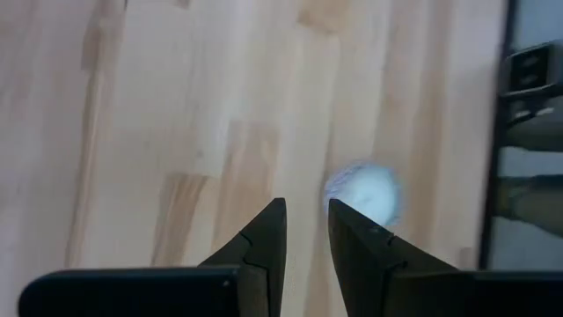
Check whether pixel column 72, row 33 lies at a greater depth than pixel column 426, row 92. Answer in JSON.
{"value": false}
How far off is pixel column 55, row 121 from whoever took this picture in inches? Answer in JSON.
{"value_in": 7.9}
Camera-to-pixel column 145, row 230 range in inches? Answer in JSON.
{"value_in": 8.6}
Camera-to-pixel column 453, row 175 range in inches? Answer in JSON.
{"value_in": 11.8}
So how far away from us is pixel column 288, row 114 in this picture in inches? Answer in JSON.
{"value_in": 9.8}
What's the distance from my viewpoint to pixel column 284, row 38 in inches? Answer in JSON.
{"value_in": 9.7}
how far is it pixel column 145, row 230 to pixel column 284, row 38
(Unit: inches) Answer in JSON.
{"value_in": 7.7}
